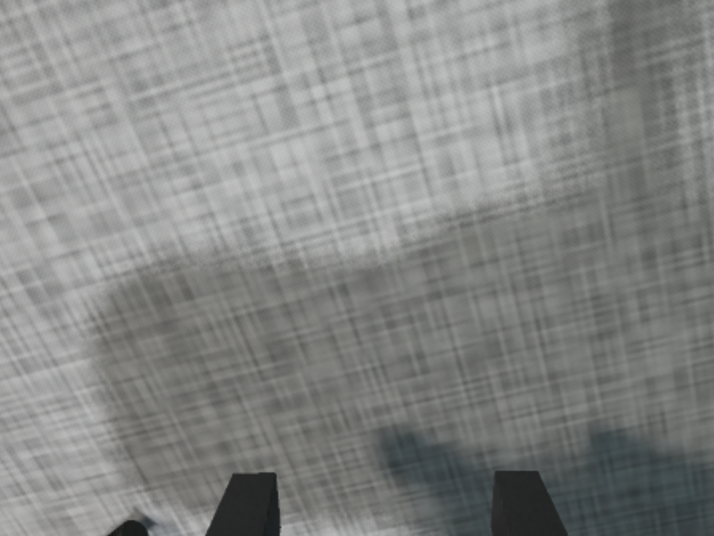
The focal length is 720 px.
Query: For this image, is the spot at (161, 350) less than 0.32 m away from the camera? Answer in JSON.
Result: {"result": true}
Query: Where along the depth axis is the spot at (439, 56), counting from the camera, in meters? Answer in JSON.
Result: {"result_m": 0.120}
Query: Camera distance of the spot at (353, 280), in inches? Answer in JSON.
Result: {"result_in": 5.5}
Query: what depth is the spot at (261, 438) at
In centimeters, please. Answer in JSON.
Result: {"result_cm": 15.6}
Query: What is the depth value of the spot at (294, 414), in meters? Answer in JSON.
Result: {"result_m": 0.153}
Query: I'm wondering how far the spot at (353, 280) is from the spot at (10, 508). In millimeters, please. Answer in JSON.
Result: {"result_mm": 100}
